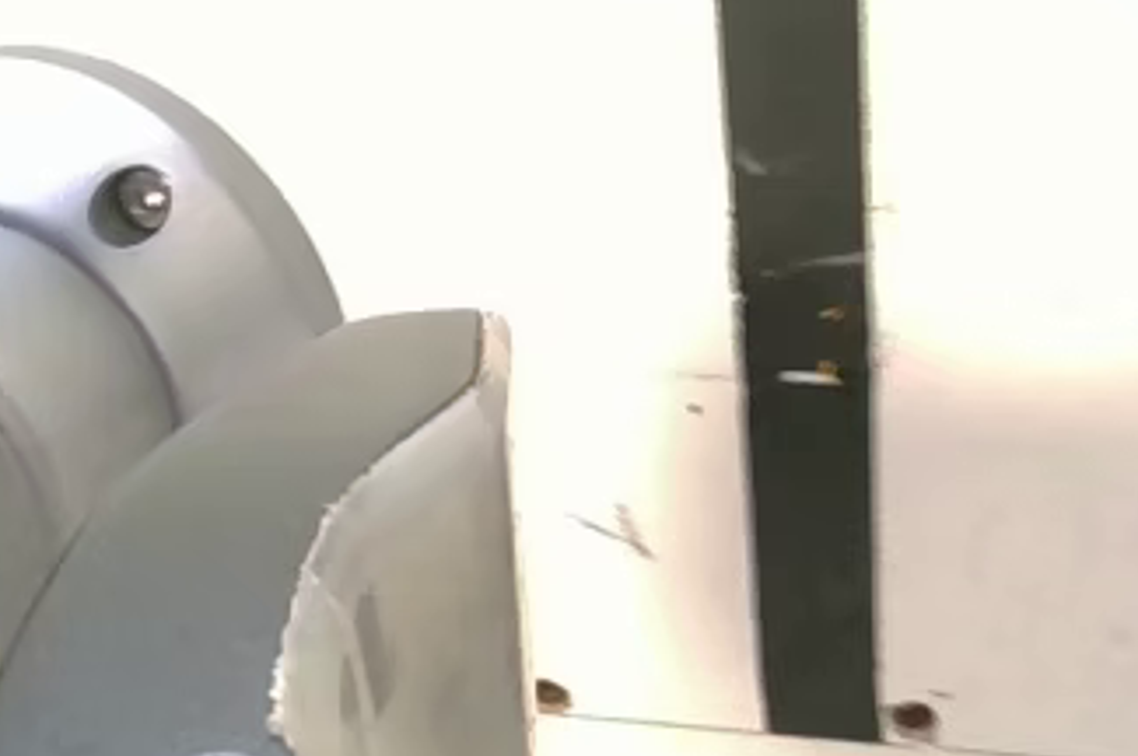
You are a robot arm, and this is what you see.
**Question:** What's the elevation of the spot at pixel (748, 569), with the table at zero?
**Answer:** 0.0 inches.

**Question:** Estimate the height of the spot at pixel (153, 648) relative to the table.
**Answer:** 5.4 inches.

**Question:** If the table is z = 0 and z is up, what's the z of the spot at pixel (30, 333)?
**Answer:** 1.7 inches.

